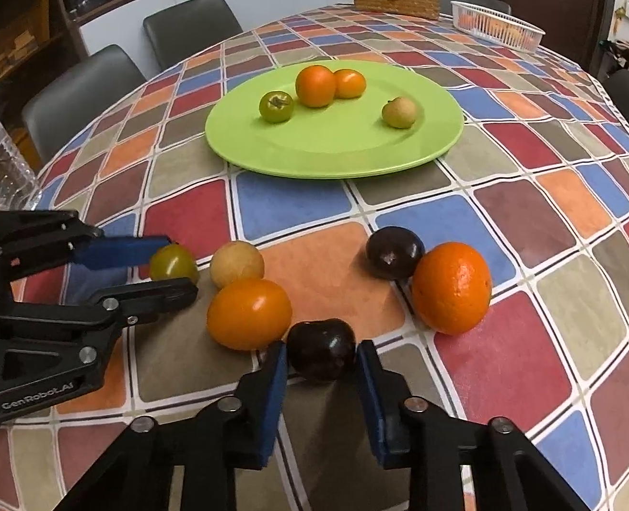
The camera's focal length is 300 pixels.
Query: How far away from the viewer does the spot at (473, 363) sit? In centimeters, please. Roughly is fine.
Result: about 12 cm
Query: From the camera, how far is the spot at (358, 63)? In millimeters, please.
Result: about 282 mm
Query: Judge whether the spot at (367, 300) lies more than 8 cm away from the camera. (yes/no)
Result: yes
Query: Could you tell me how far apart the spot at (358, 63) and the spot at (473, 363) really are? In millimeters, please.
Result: about 314 mm
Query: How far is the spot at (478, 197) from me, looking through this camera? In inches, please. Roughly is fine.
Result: about 7 in
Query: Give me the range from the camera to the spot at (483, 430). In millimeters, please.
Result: about 66 mm
